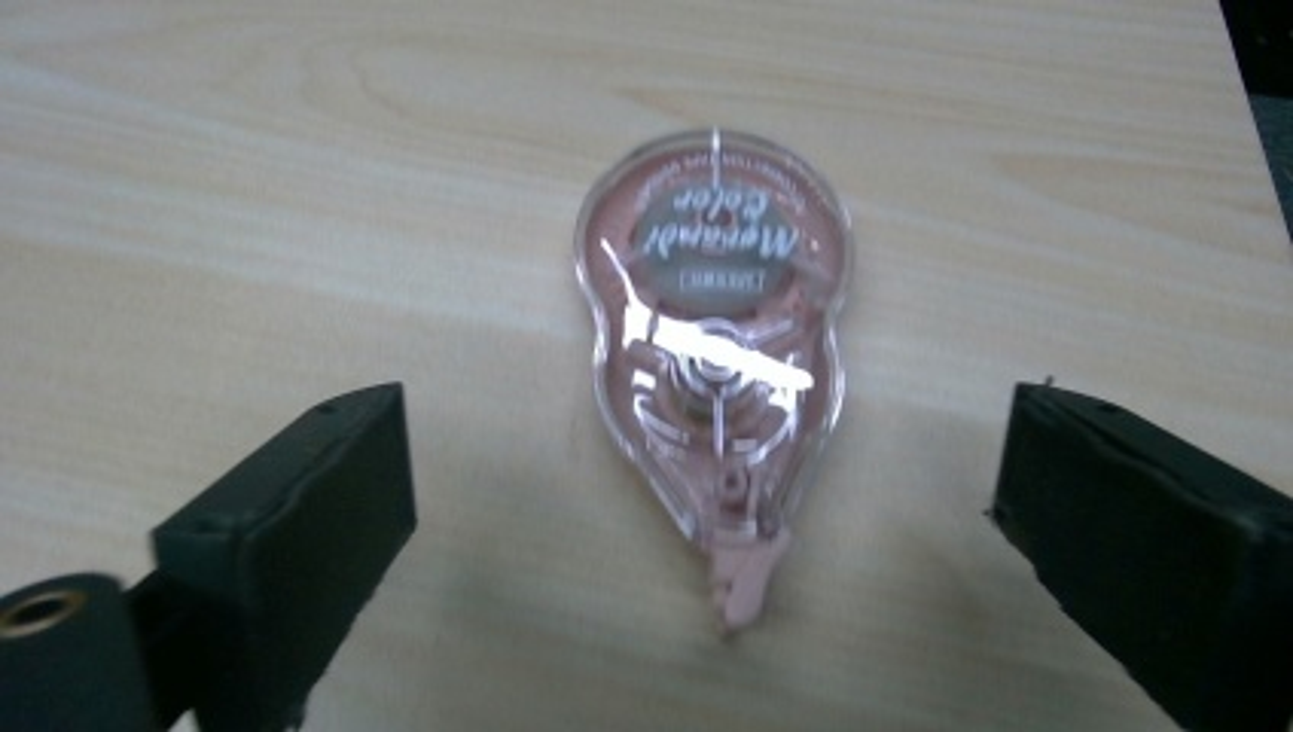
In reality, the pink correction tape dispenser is 41 mm wide.
